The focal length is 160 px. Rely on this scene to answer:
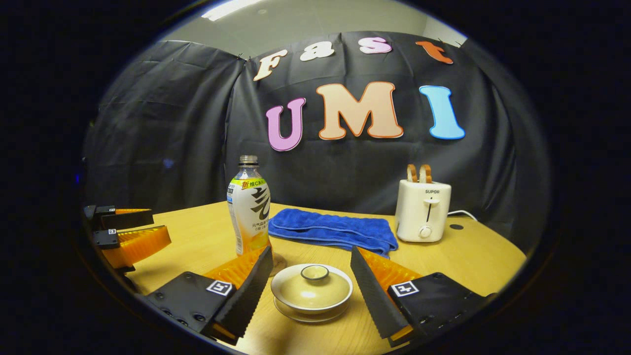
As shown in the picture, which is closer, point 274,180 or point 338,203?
point 338,203

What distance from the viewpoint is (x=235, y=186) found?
190 millimetres

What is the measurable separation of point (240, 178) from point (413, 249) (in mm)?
386

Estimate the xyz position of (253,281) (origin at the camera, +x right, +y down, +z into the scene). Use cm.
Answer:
(-4.3, 7.7, 8.1)

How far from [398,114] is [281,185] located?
28.19 inches

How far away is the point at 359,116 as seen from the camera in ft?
2.084

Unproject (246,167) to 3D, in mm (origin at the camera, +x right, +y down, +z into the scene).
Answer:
(-99, -23, 204)

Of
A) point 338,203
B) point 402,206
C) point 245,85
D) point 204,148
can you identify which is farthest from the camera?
point 245,85

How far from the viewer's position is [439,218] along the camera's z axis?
27.6 cm

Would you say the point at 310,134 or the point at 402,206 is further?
the point at 310,134

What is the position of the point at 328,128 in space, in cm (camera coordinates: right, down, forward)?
(5.4, -29.1, 70.3)

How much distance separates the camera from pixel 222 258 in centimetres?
24.5

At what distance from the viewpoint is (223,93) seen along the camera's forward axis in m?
0.926

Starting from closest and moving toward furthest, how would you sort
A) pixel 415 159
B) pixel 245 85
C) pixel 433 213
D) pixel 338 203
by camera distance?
pixel 433 213 → pixel 415 159 → pixel 338 203 → pixel 245 85

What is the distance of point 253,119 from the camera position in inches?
36.14

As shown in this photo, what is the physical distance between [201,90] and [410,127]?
1407 millimetres

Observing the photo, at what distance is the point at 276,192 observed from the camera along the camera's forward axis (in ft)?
2.830

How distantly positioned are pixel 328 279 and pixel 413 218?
27.8cm

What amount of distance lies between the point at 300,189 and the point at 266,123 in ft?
1.692

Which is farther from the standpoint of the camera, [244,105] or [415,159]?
[244,105]

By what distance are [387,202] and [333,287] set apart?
576 mm

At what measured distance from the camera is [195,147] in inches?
31.36

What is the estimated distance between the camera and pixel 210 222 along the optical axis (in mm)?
435
